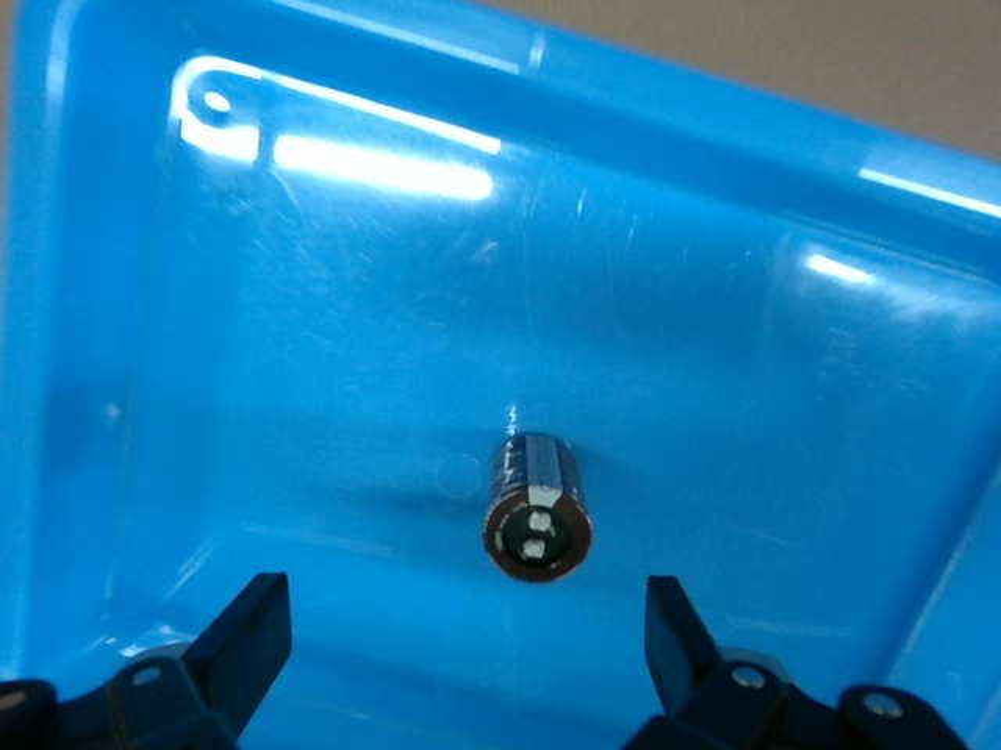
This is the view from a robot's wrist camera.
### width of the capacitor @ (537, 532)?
2.7cm.

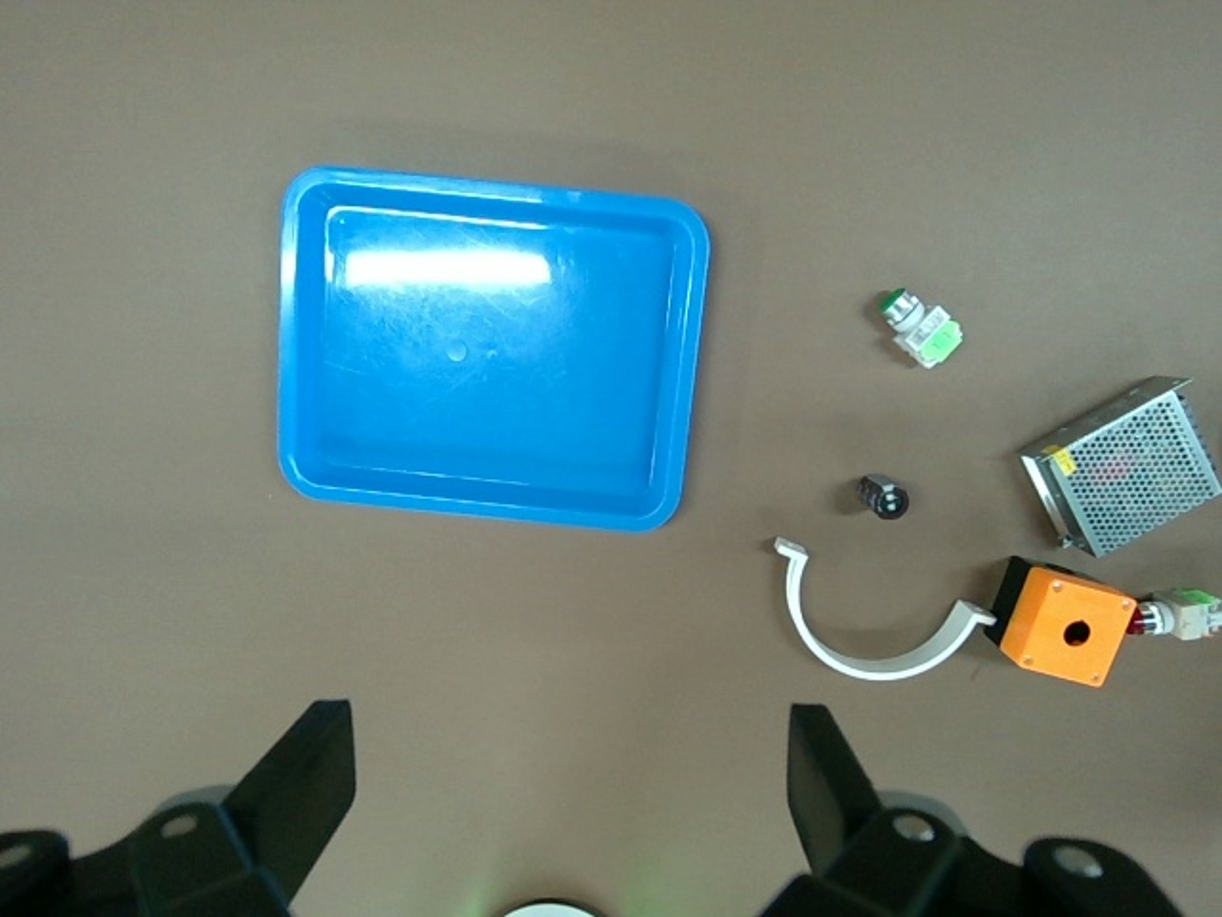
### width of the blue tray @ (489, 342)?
33.0cm.

